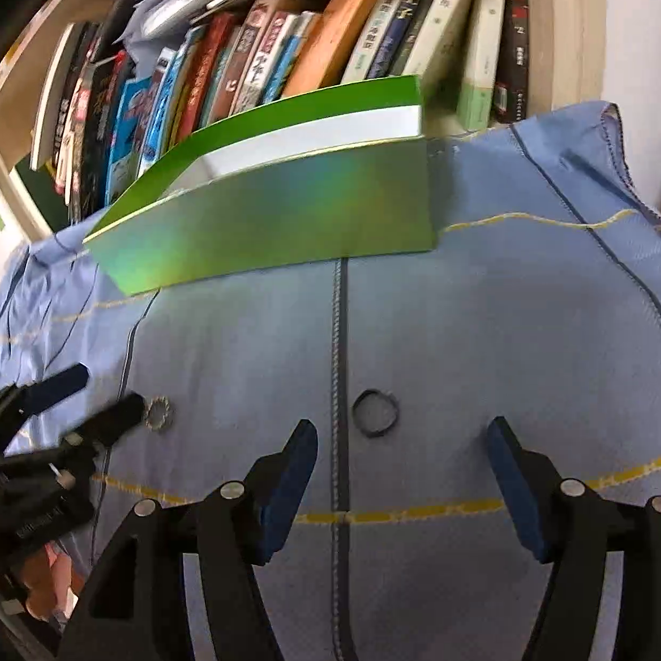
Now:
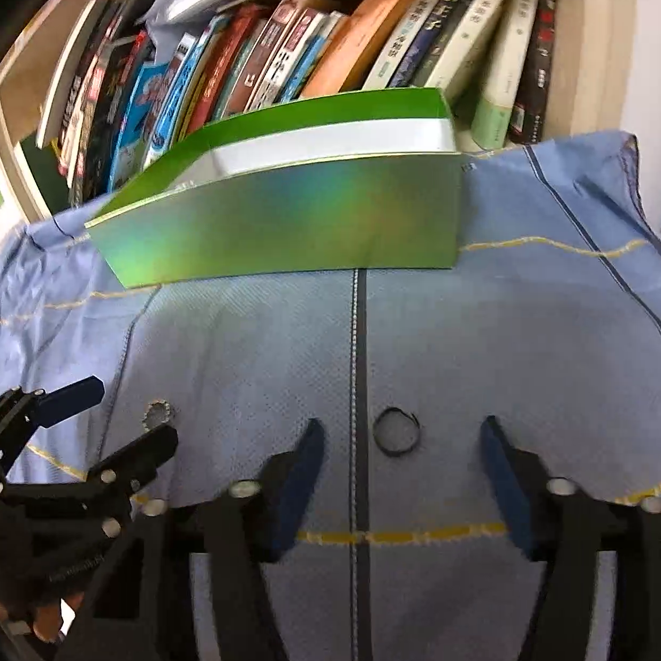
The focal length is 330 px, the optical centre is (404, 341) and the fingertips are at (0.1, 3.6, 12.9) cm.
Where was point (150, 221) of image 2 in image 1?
[145, 229]
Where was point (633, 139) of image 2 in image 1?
[614, 108]
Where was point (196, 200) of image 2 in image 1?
[188, 205]
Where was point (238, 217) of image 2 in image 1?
[228, 218]
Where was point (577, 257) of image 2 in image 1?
[562, 231]
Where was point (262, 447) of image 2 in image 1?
[253, 437]
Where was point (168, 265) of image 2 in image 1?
[164, 270]
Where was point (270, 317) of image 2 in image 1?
[259, 312]
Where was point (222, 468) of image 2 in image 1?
[217, 462]
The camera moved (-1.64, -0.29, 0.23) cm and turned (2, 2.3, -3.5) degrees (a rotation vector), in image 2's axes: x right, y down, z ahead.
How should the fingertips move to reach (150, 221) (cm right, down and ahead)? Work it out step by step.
Match in image 1: (145, 229)
Lens distortion: too large to triangulate
Depth ≈ 15.4 cm
Right of the camera ≈ -16.3 cm
Down from the camera ≈ -7.7 cm
Offset = (right, down, depth) − fingertips = (-16.3, -7.7, 15.4) − (0.1, 3.6, 12.9) = (-16.4, -11.3, 2.5) cm
Between the fingers? no
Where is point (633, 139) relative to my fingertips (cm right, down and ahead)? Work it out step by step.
Match in image 1: (614, 108)
Lens distortion: too large to triangulate
Depth ≈ 17.3 cm
Right of the camera ≈ 17.8 cm
Down from the camera ≈ -15.6 cm
Offset = (right, down, depth) − fingertips = (17.8, -15.6, 17.3) − (0.1, 3.6, 12.9) = (17.7, -19.2, 4.4) cm
Between the fingers? no
